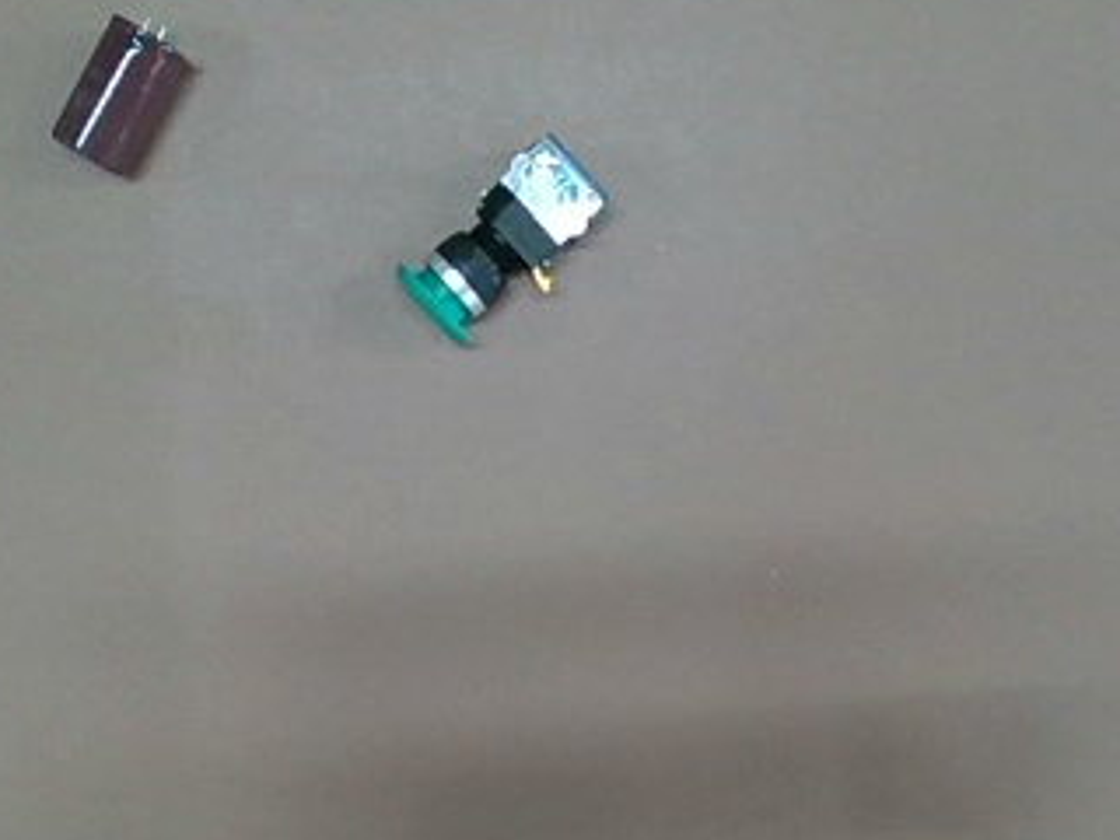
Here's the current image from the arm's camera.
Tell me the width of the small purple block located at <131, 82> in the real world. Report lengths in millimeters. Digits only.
32
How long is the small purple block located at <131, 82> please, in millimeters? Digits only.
55
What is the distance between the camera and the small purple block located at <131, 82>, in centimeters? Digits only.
49.5
